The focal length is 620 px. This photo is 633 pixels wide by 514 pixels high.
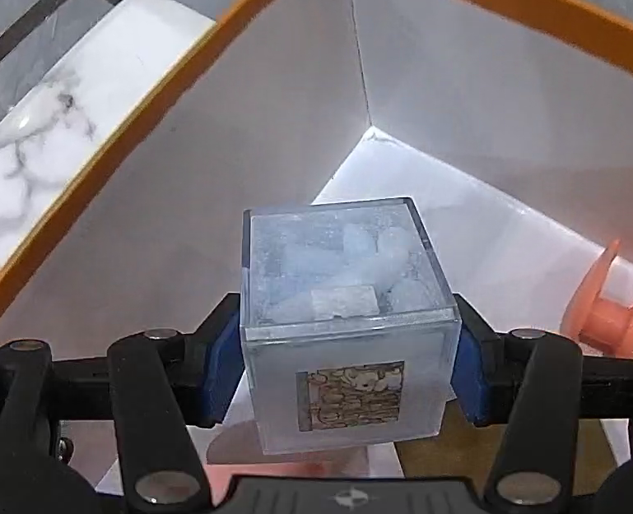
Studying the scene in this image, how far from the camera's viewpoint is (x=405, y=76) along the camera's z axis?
197 millimetres

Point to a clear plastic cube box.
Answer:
[344, 313]

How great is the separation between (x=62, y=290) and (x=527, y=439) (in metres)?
0.107

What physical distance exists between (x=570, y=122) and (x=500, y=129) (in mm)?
29

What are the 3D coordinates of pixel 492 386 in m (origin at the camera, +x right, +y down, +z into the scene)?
(0.030, 0.023, 0.102)

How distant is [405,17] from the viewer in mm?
169

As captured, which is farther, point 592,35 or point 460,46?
point 460,46

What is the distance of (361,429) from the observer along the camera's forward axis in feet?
0.431

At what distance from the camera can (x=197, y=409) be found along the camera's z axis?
10.2 cm

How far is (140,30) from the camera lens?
11.07 inches

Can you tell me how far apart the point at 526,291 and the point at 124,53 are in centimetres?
21.3

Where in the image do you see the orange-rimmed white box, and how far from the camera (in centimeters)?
[595,25], 12.8 centimeters

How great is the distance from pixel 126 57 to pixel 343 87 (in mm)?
132

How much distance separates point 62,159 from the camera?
0.853 ft

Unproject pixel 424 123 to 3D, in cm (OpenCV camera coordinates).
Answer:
(3.9, -4.7, 21.4)

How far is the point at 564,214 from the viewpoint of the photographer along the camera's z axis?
0.204 m

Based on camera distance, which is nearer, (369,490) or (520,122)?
(369,490)

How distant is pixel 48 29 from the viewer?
858mm

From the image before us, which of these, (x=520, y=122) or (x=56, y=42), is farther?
(x=56, y=42)
